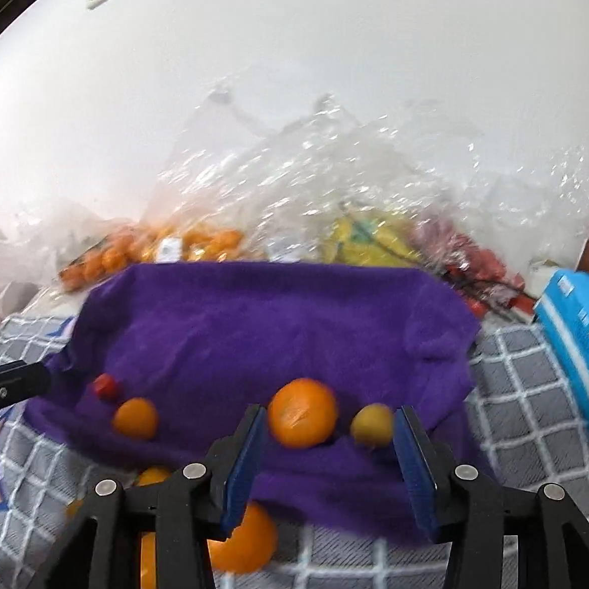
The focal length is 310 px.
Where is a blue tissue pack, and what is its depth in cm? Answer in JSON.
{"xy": [588, 346], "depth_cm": 18.5}
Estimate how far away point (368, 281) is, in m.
0.282
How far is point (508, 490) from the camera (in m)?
0.069
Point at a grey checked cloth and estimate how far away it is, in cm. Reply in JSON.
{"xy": [328, 586], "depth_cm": 12.6}
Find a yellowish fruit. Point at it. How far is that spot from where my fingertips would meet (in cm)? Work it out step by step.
Where the fingertips would meet: pixel (332, 419), depth ≈ 12.9 cm
Yellowish fruit: pixel (373, 423), depth ≈ 17.9 cm
Forward = object depth - fingertip depth = 17.9 - 12.9 = 5.0 cm
Right of the fingertips ≈ 2.5 cm
Down from the fingertips ≈ 1.7 cm
Total distance = sqrt(forward^2 + right^2 + down^2) = sqrt(5.0^2 + 2.5^2 + 1.7^2) = 5.8 cm
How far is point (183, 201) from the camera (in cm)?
33.5
